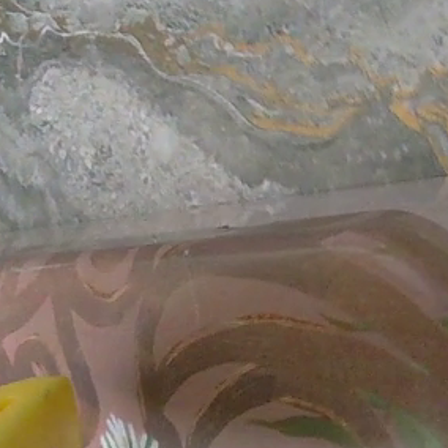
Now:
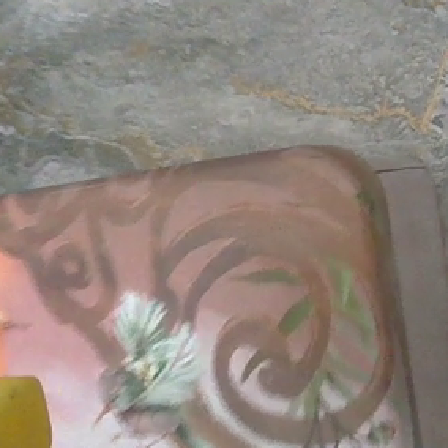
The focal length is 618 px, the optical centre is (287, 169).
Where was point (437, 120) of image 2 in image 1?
out of view
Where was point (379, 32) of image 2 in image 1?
out of view
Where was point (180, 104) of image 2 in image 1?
out of view
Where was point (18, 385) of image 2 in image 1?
on the gripper
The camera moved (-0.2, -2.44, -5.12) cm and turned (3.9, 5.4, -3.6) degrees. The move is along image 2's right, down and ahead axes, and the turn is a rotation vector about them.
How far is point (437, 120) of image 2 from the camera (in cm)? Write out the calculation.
Match in image 1: out of view, so can't triangulate
Estimated depth ≈ 19.8 cm
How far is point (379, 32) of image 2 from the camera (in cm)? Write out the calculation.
Match in image 1: out of view, so can't triangulate
Estimated depth ≈ 20.5 cm
